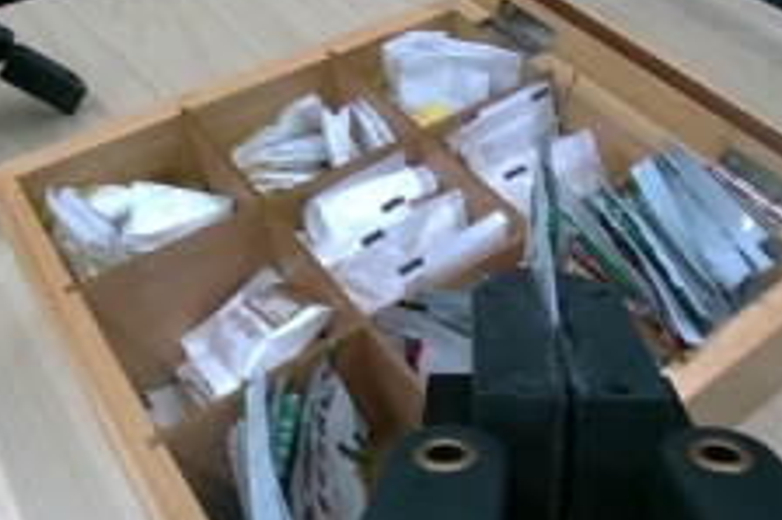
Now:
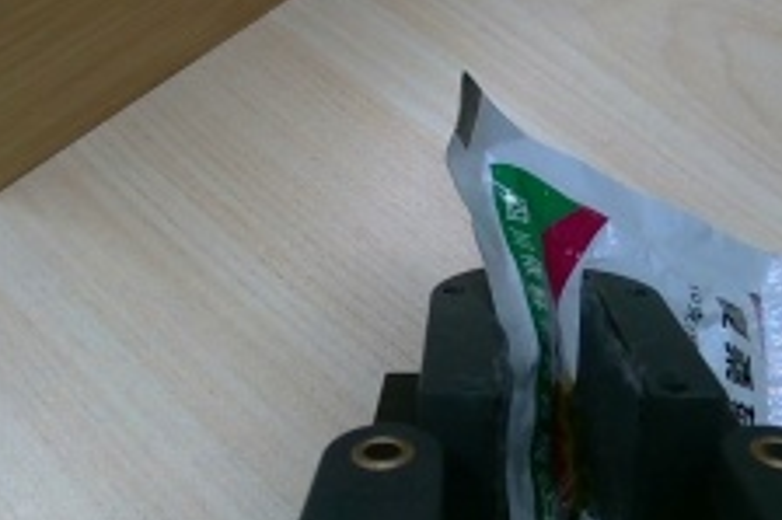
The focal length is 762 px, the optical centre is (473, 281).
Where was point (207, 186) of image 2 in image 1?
out of view
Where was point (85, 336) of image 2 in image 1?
out of view
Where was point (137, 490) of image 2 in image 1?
out of view
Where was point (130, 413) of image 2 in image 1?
out of view
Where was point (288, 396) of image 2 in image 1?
out of view
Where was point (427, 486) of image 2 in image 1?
on the gripper
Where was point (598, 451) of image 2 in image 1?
on the gripper
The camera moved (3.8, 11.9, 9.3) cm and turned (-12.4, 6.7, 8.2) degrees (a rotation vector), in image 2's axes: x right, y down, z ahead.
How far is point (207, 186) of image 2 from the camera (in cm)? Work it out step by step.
In image 1: out of view, so can't triangulate
Depth by eye ≈ 15.2 cm
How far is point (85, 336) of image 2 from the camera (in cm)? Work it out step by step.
In image 1: out of view, so can't triangulate
Depth by eye ≈ 13.6 cm
